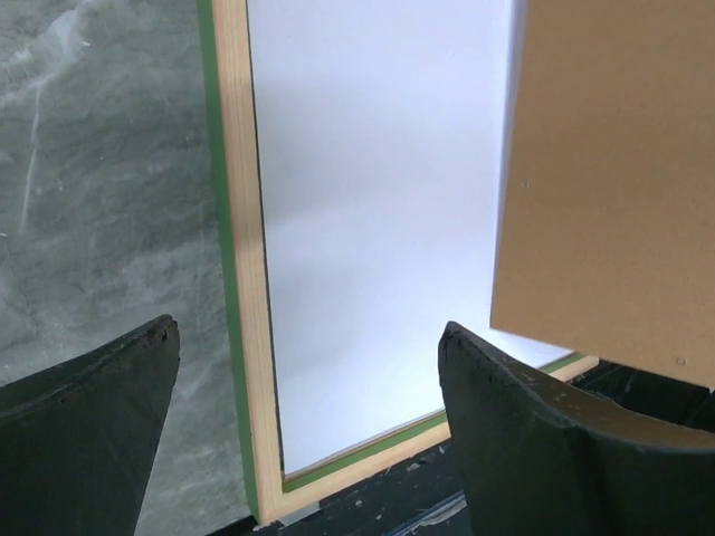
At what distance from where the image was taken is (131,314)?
0.722 ft

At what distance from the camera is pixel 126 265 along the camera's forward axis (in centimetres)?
21.5

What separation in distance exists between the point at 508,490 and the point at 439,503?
0.33 meters

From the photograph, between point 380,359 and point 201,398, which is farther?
point 380,359

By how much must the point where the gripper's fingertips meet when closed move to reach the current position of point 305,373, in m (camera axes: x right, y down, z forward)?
(-0.016, 0.044, 0.137)

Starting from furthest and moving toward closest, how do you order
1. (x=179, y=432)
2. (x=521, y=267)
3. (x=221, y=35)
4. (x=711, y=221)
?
(x=521, y=267), (x=711, y=221), (x=179, y=432), (x=221, y=35)

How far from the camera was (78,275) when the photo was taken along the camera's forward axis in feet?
0.67

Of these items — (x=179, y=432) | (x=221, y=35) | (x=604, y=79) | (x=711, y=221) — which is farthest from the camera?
(x=604, y=79)

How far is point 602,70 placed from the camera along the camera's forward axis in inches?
11.31

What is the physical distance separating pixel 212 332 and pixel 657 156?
0.859 feet

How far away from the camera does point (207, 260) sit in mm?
236

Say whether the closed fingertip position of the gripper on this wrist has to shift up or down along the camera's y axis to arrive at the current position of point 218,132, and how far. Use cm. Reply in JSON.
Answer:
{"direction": "up", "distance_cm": 8.0}

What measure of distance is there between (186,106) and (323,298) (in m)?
0.13

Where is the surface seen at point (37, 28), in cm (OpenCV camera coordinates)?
(-12.4, -9.3, 17.8)

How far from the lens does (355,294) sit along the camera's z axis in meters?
0.29

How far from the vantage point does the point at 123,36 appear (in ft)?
0.64

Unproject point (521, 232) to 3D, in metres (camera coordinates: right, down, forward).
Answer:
(0.114, -0.025, 0.346)

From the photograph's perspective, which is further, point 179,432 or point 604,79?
point 604,79

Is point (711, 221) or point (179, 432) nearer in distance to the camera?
point (179, 432)

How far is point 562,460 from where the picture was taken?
0.07 meters

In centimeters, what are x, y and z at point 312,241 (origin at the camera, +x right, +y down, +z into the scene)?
(-2.6, -1.5, 26.9)

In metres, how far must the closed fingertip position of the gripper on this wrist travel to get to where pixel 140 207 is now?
0.12

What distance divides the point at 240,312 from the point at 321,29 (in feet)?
0.49

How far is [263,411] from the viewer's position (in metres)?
0.25

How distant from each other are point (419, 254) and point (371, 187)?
6.1 cm

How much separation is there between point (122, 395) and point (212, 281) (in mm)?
139

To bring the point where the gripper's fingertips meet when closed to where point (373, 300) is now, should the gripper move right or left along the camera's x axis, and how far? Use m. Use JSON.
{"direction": "right", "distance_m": 0.025}
